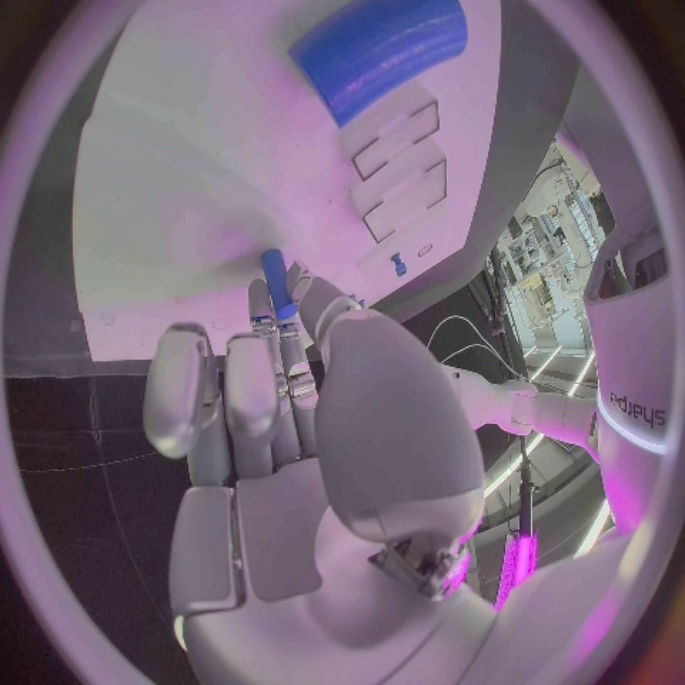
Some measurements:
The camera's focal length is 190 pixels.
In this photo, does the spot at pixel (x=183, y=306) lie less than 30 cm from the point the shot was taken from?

yep

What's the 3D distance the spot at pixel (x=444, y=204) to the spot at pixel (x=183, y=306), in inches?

roughly 10.4 in

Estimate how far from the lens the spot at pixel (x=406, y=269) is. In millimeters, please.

roughly 205 mm

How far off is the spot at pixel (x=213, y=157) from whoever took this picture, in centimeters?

roughly 6.5 cm

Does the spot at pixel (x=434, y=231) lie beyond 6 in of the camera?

yep

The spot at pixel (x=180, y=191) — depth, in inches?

roughly 2.7 in

